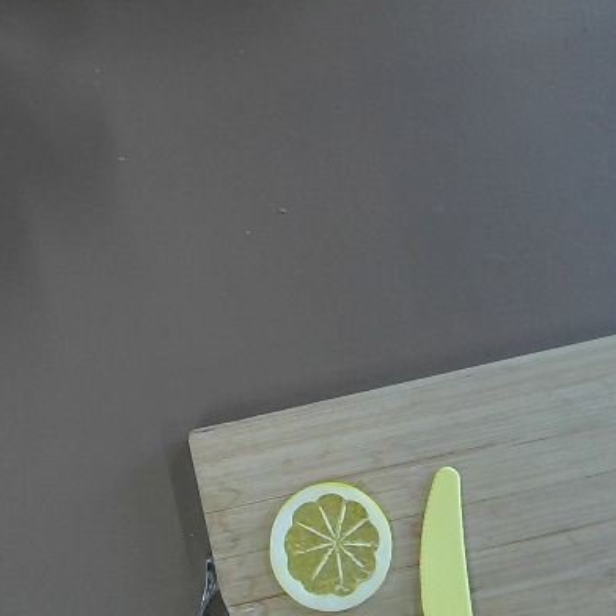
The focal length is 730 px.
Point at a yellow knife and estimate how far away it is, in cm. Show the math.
Location: (448, 591)
Opposite edges: (419, 597), (471, 590)
Size in pixels = √((471 − 419)² + (597 − 590)²) = 52 px
Real size ≈ 2.4 cm
Distance = focal length × real size ÷ size in pixels = 730 × 2.4 ÷ 52 = 33.7 cm
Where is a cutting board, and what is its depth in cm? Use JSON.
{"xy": [608, 432], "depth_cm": 36.2}
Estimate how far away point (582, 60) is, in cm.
40.5
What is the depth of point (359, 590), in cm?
34.7
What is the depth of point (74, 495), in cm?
37.0
